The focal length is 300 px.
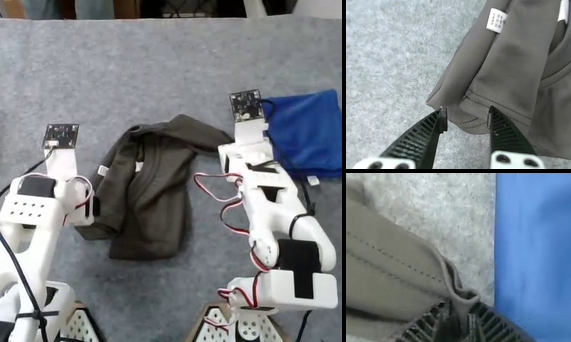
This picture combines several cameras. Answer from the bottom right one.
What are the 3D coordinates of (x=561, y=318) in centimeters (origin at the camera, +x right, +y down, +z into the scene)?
(4.1, 2.4, 11.6)

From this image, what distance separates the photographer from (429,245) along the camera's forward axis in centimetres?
13.6

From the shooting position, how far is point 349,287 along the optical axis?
0.418 ft

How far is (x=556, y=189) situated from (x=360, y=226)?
87 mm

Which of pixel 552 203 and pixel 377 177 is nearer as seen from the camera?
pixel 552 203

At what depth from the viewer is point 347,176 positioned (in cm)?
15.2

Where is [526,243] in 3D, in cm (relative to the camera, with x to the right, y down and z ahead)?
(2.9, -0.6, 12.7)

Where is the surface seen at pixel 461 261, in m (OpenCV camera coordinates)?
(0.002, 0.002, 0.144)

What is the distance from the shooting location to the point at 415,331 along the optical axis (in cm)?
10.7

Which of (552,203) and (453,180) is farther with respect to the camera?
(453,180)

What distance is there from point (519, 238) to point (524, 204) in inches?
0.62

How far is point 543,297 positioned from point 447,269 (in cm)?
4.3

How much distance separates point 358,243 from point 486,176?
72 millimetres

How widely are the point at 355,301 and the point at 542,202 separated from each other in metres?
0.090

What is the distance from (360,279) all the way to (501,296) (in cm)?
5.9

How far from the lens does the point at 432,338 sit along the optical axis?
0.339ft

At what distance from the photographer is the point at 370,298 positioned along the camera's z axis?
0.128m

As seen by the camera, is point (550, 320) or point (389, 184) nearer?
point (550, 320)

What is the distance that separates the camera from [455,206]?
0.151m

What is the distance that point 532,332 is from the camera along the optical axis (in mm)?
116

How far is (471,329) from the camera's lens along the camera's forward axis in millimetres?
124
